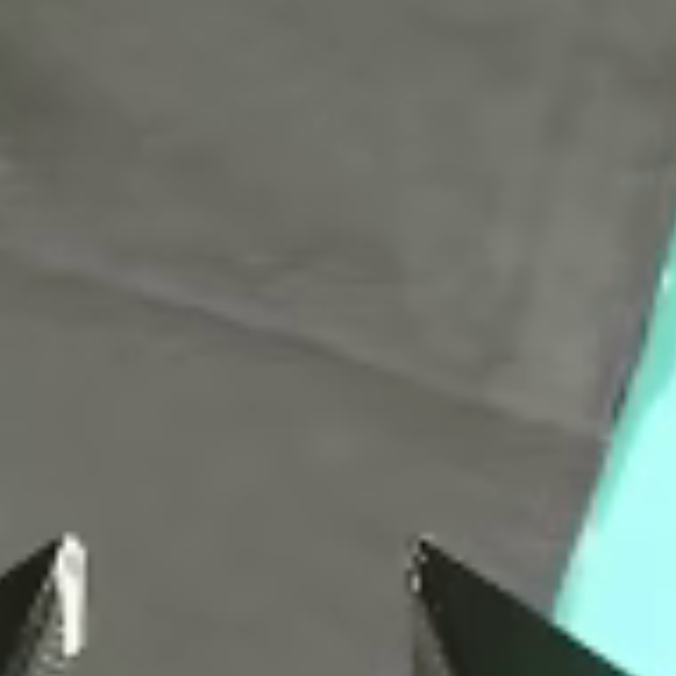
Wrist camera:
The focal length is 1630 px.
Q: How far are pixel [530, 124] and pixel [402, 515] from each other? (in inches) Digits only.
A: 3.1
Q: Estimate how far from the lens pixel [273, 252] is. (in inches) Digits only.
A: 12.1
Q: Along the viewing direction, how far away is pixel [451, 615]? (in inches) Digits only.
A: 5.8
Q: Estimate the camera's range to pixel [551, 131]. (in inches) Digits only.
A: 11.7
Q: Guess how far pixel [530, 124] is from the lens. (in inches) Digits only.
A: 11.7
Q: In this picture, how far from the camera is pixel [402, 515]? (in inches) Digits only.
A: 12.6
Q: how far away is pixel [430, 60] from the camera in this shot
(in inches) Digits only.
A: 11.6
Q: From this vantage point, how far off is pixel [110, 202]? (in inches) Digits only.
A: 12.1
